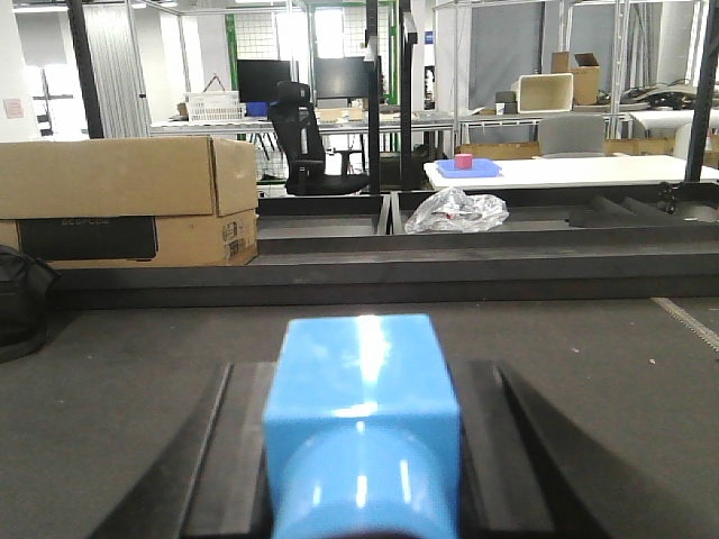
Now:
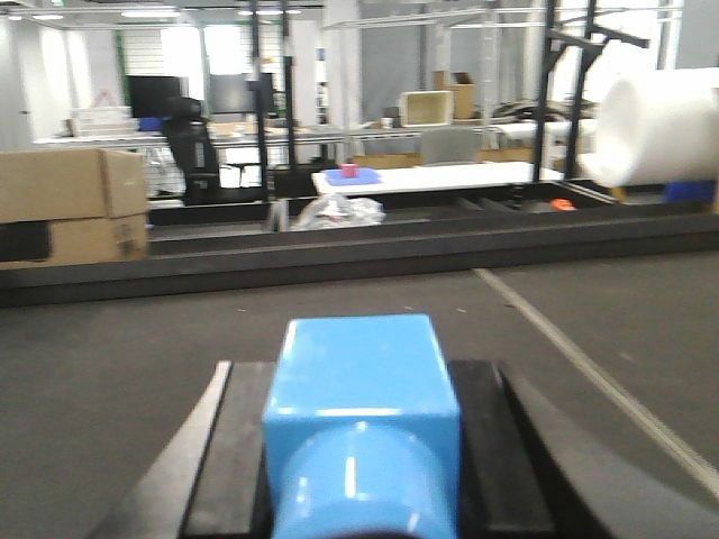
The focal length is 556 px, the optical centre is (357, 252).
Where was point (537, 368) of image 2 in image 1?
out of view
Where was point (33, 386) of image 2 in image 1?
[130, 411]
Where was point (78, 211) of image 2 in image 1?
[186, 208]
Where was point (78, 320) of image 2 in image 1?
[181, 328]
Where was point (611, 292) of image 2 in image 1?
out of view
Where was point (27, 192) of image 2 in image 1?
[135, 186]
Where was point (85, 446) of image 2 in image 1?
hidden
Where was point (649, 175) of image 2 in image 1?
out of view
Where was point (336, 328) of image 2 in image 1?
moved
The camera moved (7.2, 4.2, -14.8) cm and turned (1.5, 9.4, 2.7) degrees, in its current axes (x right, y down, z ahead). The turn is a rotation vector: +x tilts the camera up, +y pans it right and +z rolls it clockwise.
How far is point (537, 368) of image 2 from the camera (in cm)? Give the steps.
In image 1: out of view, so can't triangulate
Depth by eye ≈ 76.5 cm
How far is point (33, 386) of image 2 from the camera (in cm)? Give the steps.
In image 1: (130, 411)
Lens distortion: small
Corrected for the turn = (130, 411) rotated by (-1.5, -9.4, -2.7) degrees = (21, 455)
Parallax in y = 455 - 386 = 69 px
Pixels from centre = 455 - 252 = 203 px
Depth = (focal length × move down - pixels from centre × move ahead) / parallax = (556 × 4.2 - 203 × (-14.8)) / 69 = (2335.2 - (-3004.4)) / 69 = 5339.6 / 69 = 77.4 cm
